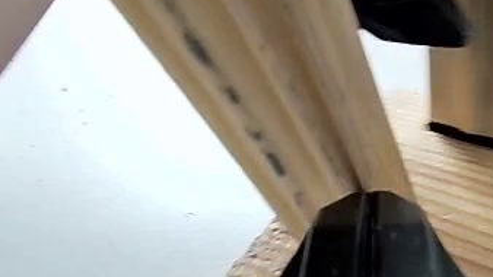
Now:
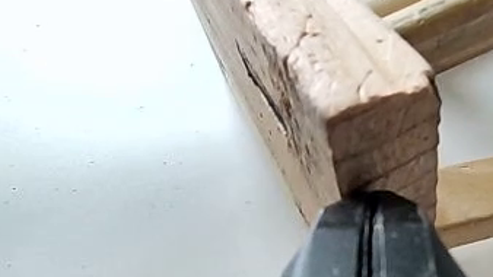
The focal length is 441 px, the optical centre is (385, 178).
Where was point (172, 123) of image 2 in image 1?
[215, 244]
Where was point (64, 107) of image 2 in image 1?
[91, 204]
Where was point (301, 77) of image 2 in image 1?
moved
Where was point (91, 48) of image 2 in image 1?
[152, 130]
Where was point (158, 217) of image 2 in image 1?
out of view
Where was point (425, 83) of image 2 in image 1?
moved
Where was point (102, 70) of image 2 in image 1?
[154, 159]
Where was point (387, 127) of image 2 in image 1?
moved
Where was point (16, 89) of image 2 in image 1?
[48, 173]
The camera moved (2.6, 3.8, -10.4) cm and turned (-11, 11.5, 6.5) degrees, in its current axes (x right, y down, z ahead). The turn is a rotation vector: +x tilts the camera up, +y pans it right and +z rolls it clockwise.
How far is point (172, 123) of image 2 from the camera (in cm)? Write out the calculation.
Match in image 1: (215, 244)
Lens distortion: small
With the camera's turn undone = (215, 244) rotated by (11, -11.5, -6.5) degrees = (112, 187)
Disparity in y = 187 - 123 = 64 px
Pixels from centre = 187 - 178 = 9 px
Depth = (focal length * move down - pixels from centre * move ahead) / disparity = (441 * 3.8 - 9 * (-10.4)) / 64 = (1675.8 - (-93.6)) / 64 = 1769.4 / 64 = 27.6 cm
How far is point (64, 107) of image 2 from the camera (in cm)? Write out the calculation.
Match in image 1: (91, 204)
Lens distortion: small
With the camera's turn undone = (91, 204) rotated by (11, -11.5, -6.5) degrees = (-58, 161)
Disparity in x = -58 - 64 = -122 px
Pixels from centre = -58 - 385 = -443 px
Depth = (focal length * move right - pixels from centre * move ahead) / disparity = (441 * 2.6 - (-443) * (-10.4)) / (-122) = (1146.6 - 4607.2) / (-122) = -3460.6 / (-122) = 28.4 cm
